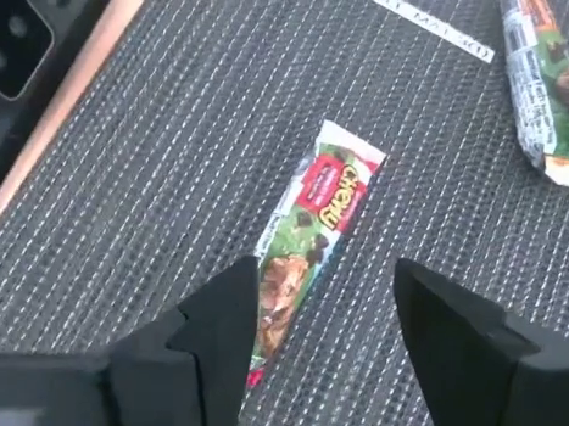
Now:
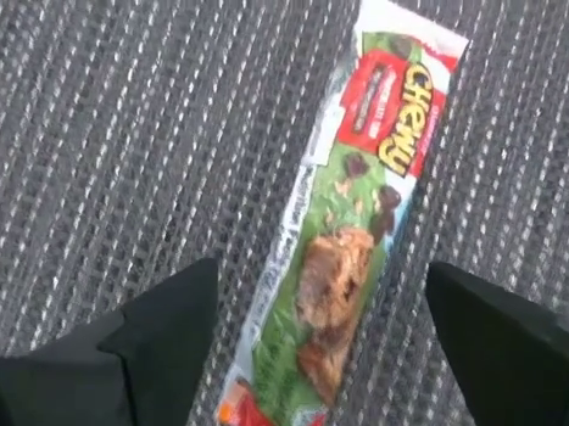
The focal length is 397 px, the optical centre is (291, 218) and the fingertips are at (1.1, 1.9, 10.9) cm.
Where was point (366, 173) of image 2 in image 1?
[310, 225]
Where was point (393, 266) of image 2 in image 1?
[321, 286]
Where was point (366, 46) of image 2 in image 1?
[321, 151]
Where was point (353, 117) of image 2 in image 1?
[308, 191]
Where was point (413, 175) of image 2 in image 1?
[339, 231]
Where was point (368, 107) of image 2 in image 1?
[317, 187]
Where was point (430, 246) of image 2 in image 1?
[346, 277]
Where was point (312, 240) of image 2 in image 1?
[272, 259]
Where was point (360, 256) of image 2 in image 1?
[298, 272]
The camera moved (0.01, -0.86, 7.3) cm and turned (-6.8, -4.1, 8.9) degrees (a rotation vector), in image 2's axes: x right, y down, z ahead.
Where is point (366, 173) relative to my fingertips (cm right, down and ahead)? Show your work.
Same point in image 1: (310, 225)
Lens distortion: small
Without the rotation = (310, 225) rotated by (6.8, 4.1, -8.9) degrees = (336, 173)
Disparity in x = 336 - 366 = -30 px
Pixels from centre = 336 - 291 = 45 px
Depth = (focal length * move right - pixels from centre * move ahead) / disparity = (397 * 0.01 - 45 * 7.3) / (-30) = (3.97 - 328.5) / (-30) = -324.53 / (-30) = 10.8 cm
Right of the camera = (x - centre x) * depth / focal length = (366 - 291) * 10.8 / 397 = 2.0 cm
Down from the camera = (y - centre y) * depth / focal length = (173 - 218) * 10.8 / 397 = -1.2 cm
Offset = (right, down, depth) - fingertips = (2.0, -1.2, 10.8) - (1.1, 1.9, 10.9) = (0.9, -3.1, -0.1) cm
Between the fingers? no
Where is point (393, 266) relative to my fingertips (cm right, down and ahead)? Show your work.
Same point in image 1: (321, 286)
Lens distortion: small
Without the rotation = (321, 286) rotated by (6.8, 4.1, -8.9) degrees = (356, 231)
Disparity in x = 356 - 393 = -37 px
Pixels from centre = 356 - 291 = 65 px
Depth = (focal length * move right - pixels from centre * move ahead) / disparity = (397 * 0.01 - 65 * 7.3) / (-37) = (3.97 - 474.5) / (-37) = -470.53 / (-37) = 12.7 cm
Right of the camera = (x - centre x) * depth / focal length = (393 - 291) * 12.7 / 397 = 3.3 cm
Down from the camera = (y - centre y) * depth / focal length = (266 - 218) * 12.7 / 397 = 1.5 cm
Offset = (right, down, depth) - fingertips = (3.3, 1.5, 12.7) - (1.1, 1.9, 10.9) = (2.2, -0.4, 1.8) cm
Between the fingers? no
